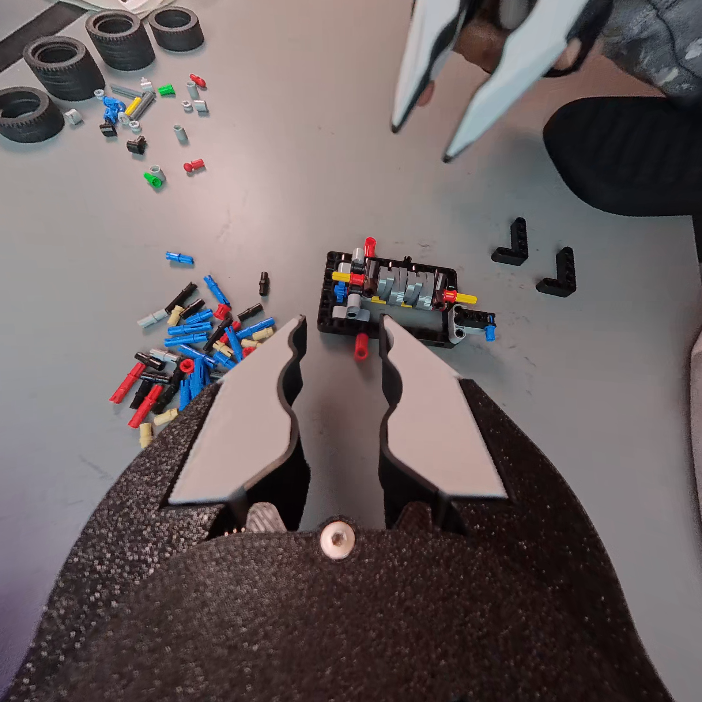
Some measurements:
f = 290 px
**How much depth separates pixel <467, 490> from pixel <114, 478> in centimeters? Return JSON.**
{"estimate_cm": 8}

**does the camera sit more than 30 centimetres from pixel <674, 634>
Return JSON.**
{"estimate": false}

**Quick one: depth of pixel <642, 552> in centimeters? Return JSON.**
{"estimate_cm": 15}

